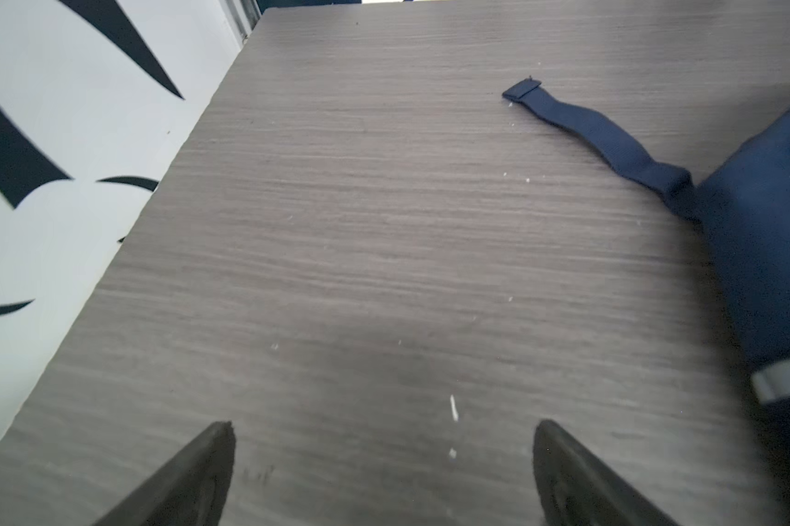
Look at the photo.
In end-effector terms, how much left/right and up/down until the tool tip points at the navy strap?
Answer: 7.0 inches right; 1.9 inches up
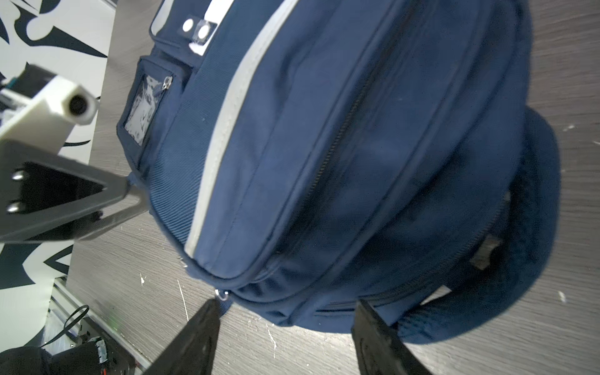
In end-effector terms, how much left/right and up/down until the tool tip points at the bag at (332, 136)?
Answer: 0.9 inches right; 2.5 inches up
